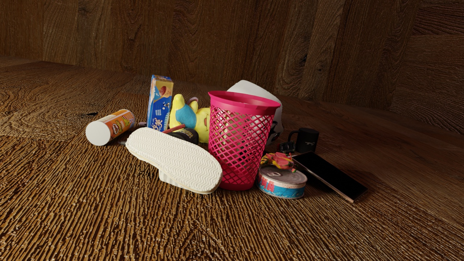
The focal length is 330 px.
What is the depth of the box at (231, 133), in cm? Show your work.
Edges: (228, 110), (228, 167)
True span across the line of sight ≈ 17.5 cm
Apparent span = 167 - 110 = 57 px
Distance from the camera = focal length × true span / apparent span = 330 × 17.5 / 57 = 101.3 cm
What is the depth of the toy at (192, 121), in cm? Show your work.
Edges: (176, 94), (207, 142)
True span across the line of sight ≈ 20.4 cm
Apparent span = √((207 - 176)² + (142 - 94)²) = 57 px
Distance from the camera = focal length × true span / apparent span = 330 × 20.4 / 57 = 118.1 cm
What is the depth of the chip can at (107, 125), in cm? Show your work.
Edges: (86, 138), (135, 117)
True span across the line of sight ≈ 17.0 cm
Apparent span = √((135 - 86)² + (138 - 117)²) = 53 px
Distance from the camera = focal length × true span / apparent span = 330 × 17.0 / 53 = 105.8 cm
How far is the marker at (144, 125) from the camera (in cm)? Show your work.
Edges: (138, 124), (167, 126)
True span across the line of sight ≈ 11.5 cm
Apparent span = √((167 - 138)² + (126 - 124)²) = 29 px
Distance from the camera = focal length × true span / apparent span = 330 × 11.5 / 29 = 130.9 cm
